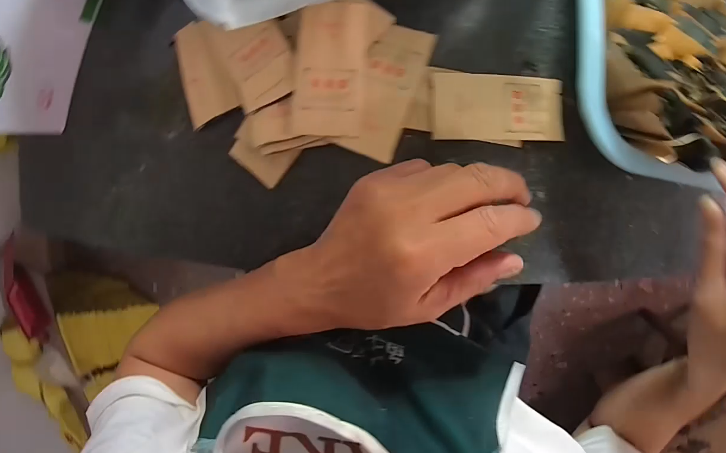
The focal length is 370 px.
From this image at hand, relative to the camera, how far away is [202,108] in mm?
290

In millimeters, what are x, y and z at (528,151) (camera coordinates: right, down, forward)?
(132, -58, 266)

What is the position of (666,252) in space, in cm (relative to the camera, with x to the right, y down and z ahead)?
(28.9, 3.6, 26.1)

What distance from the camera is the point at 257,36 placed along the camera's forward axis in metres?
0.264

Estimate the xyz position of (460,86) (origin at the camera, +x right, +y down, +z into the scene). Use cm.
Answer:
(7.4, -10.7, 25.7)

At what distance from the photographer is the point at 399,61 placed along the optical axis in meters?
0.260

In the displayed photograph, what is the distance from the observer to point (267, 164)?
28.3cm

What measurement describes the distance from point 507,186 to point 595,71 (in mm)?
94

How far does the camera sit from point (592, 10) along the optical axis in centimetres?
16.3

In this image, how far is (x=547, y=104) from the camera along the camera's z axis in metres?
0.252

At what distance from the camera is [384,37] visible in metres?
0.259

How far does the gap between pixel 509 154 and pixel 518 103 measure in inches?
1.64

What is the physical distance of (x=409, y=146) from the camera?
282 mm

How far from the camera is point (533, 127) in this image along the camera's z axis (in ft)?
0.840
